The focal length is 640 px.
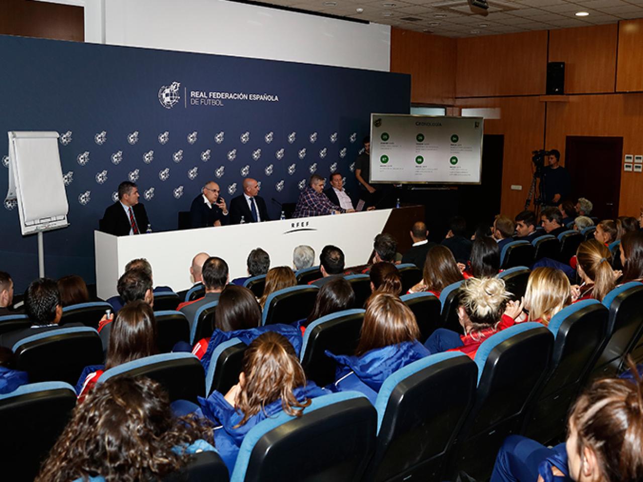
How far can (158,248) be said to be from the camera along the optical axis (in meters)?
6.70

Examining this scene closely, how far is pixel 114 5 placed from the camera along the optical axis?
305 inches

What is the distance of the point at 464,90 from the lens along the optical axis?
503 inches

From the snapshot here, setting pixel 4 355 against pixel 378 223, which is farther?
pixel 378 223

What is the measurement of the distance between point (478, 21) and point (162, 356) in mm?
9626

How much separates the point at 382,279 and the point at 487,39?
9563 mm

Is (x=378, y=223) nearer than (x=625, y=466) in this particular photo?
No

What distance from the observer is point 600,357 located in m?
3.38

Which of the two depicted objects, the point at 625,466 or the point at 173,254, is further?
the point at 173,254

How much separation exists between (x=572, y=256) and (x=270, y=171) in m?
4.86

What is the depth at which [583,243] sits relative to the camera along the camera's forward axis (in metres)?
4.06

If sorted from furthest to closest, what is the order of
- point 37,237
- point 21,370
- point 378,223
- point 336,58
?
1. point 336,58
2. point 378,223
3. point 37,237
4. point 21,370

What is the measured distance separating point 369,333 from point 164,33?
6.77 m

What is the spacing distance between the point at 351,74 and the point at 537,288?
25.6ft

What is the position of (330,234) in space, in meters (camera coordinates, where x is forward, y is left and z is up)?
(8.20, -0.12, 0.09)

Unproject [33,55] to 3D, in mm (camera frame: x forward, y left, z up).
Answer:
(7048, 3129, 2012)

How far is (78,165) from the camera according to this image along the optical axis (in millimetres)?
7523

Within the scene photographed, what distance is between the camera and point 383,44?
11.2 m

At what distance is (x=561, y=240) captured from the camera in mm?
6149

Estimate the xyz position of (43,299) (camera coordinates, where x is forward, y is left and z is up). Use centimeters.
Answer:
(352, 151, -32)

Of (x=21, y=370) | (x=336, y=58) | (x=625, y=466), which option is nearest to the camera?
(x=625, y=466)

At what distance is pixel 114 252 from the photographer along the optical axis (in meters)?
6.52

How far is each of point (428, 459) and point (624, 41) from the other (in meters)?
9.94
